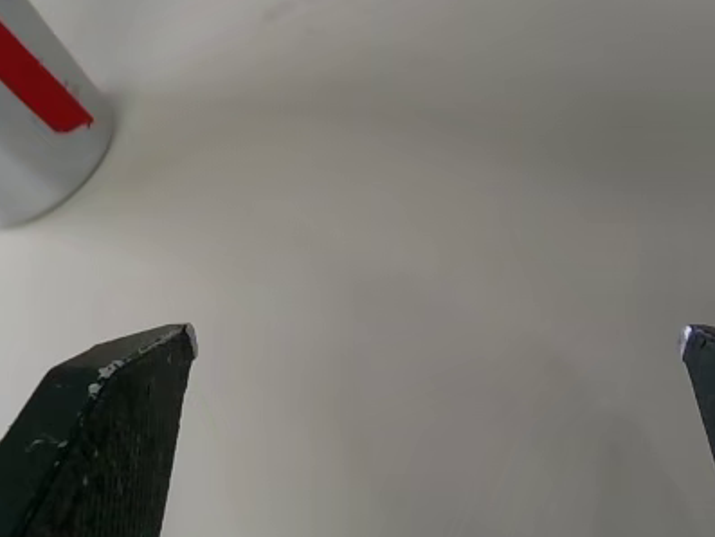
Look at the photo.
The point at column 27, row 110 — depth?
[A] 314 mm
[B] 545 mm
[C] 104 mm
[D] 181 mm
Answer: D
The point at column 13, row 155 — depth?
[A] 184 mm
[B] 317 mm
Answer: A
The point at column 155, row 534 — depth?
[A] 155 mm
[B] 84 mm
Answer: B
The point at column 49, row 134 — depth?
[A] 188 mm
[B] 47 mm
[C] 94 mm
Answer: A
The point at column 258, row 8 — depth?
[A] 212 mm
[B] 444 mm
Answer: A
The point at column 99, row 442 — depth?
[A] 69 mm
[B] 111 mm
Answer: A
